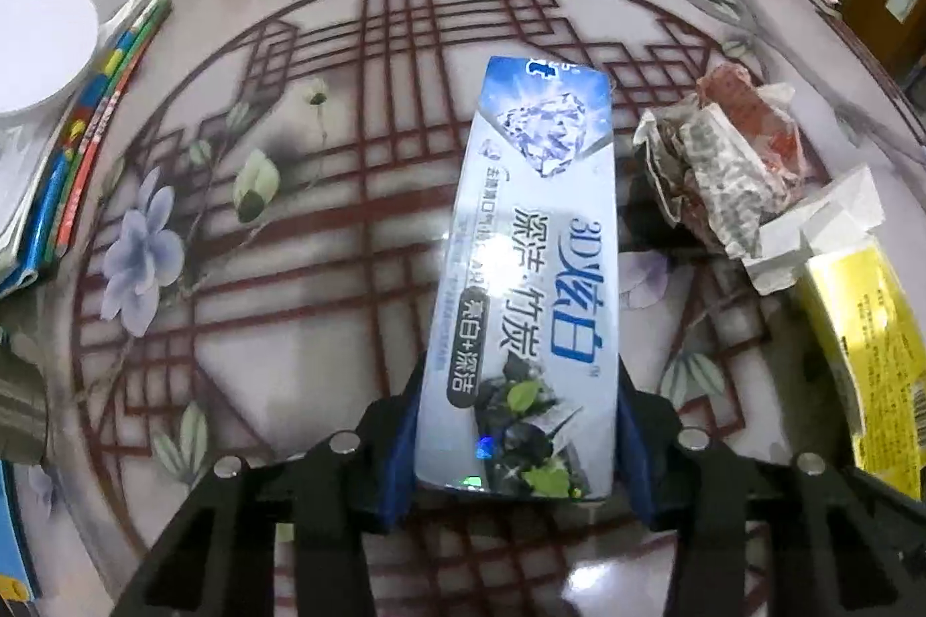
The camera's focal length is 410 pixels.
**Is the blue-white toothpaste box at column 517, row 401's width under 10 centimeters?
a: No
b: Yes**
b

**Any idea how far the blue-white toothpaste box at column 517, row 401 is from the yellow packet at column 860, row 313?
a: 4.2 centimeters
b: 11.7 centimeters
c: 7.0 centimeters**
b

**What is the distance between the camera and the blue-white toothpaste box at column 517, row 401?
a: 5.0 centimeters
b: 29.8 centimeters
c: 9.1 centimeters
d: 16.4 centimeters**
c

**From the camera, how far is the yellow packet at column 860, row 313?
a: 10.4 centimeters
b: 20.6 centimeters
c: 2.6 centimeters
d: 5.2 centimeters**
a

